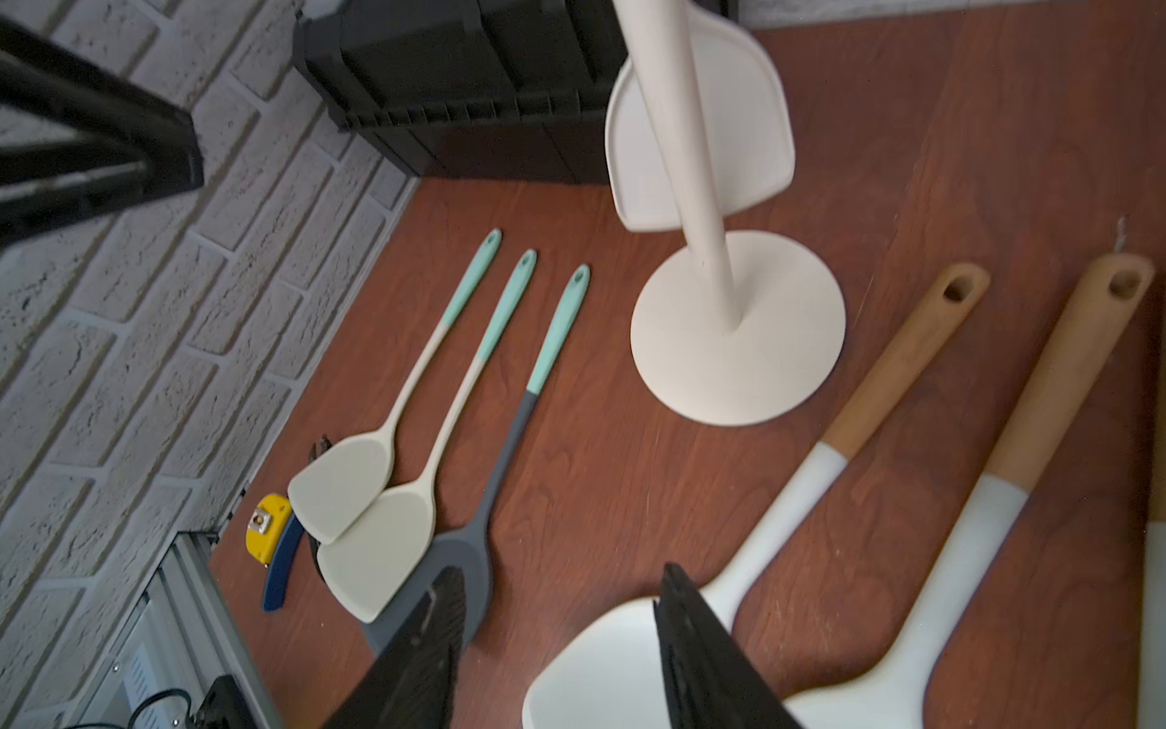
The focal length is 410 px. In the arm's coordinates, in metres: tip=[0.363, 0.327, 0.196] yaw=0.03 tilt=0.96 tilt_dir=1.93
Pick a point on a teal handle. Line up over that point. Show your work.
Teal handle: at (487, 249)
Spot straight below the gripper: (695, 570)
Error right in the picture ≈ -0.172 m
Error up in the picture ≈ 0.277 m
Picture right, in the arm's axes = (cos(yaw), sin(yaw)) = (cos(0.03), sin(0.03)) = (1.000, 0.030)
Picture up, in the arm's axes = (-sin(yaw), cos(yaw)) = (-0.030, 1.000)
Move = error right · picture right + error up · picture up = -0.172 · (1.000, 0.030) + 0.277 · (-0.030, 1.000) = (-0.180, 0.272) m
New position = tip + move = (0.363, 0.327) + (-0.180, 0.272) = (0.183, 0.599) m
Length of the move = √((-0.180)² + 0.272²) = 0.326 m
Lined up before the move (within 0.02 m)? 0.326 ≥ 0.02, so no
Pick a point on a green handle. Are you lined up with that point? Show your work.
Green handle: at (577, 287)
Spot straight below the gripper: (695, 570)
Error right in the picture ≈ -0.071 m
Error up in the picture ≈ 0.204 m
Picture right, in the arm's axes = (cos(yaw), sin(yaw)) = (cos(0.03), sin(0.03)) = (1.000, 0.030)
Picture up, in the arm's axes = (-sin(yaw), cos(yaw)) = (-0.030, 1.000)
Move = error right · picture right + error up · picture up = -0.071 · (1.000, 0.030) + 0.204 · (-0.030, 1.000) = (-0.077, 0.202) m
New position = tip + move = (0.363, 0.327) + (-0.077, 0.202) = (0.286, 0.529) m
Length of the move = √((-0.077)² + 0.202²) = 0.216 m
Lined up (within 0.02 m)? 0.216 ≥ 0.02, so no
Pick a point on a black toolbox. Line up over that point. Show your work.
Black toolbox: at (471, 87)
Spot straight below the gripper: (695, 570)
Error right in the picture ≈ -0.121 m
Error up in the picture ≈ 0.340 m
Picture right, in the arm's axes = (cos(yaw), sin(yaw)) = (cos(0.03), sin(0.03)) = (1.000, 0.030)
Picture up, in the arm's axes = (-sin(yaw), cos(yaw)) = (-0.030, 1.000)
Move = error right · picture right + error up · picture up = -0.121 · (1.000, 0.030) + 0.340 · (-0.030, 1.000) = (-0.131, 0.336) m
New position = tip + move = (0.363, 0.327) + (-0.131, 0.336) = (0.232, 0.663) m
Length of the move = √((-0.131)² + 0.336²) = 0.361 m
Lined up before the move (within 0.02 m)? 0.361 ≥ 0.02, so no
